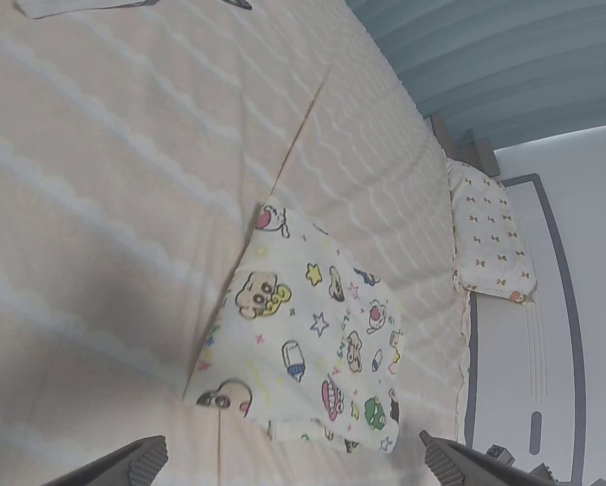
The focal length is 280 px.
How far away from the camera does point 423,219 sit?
0.753m

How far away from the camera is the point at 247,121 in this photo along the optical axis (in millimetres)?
322

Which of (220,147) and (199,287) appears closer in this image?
(199,287)

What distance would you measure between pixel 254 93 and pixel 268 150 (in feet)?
0.288

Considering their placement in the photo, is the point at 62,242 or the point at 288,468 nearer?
the point at 62,242

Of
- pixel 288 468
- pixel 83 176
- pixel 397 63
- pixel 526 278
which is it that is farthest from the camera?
pixel 397 63

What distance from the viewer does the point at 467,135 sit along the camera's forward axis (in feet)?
5.189

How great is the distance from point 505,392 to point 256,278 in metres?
1.120

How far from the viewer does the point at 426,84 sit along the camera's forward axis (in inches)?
52.98

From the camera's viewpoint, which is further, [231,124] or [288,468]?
[231,124]

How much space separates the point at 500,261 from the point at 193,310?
115.1 centimetres

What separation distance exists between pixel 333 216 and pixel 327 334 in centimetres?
18.0

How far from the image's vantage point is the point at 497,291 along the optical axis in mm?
954

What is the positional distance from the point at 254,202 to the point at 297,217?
0.051 m

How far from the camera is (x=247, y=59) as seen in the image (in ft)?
1.180

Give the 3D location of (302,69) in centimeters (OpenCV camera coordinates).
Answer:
(0.0, -30.5, 46.1)

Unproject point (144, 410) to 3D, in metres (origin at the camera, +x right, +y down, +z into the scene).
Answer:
(-0.116, 0.114, 0.156)

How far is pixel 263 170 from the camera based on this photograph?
31.9 centimetres

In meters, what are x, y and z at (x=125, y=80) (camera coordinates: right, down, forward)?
(-0.159, -0.159, 0.219)

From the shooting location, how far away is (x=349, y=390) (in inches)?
10.79

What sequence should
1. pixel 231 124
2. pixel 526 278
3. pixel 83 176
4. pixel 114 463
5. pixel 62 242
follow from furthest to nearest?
pixel 526 278 → pixel 231 124 → pixel 83 176 → pixel 62 242 → pixel 114 463

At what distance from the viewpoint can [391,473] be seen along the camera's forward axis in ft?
1.216

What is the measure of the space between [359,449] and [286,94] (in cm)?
52.8
